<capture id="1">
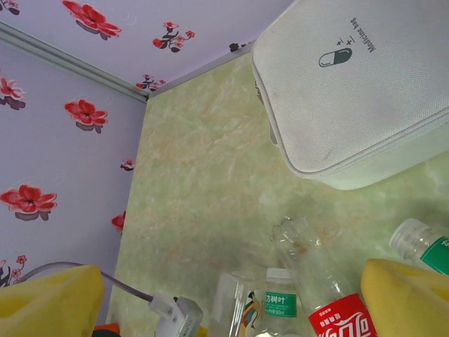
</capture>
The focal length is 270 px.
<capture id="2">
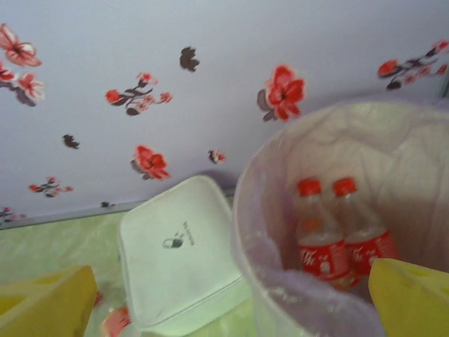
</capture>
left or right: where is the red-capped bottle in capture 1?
right
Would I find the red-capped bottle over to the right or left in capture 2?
right
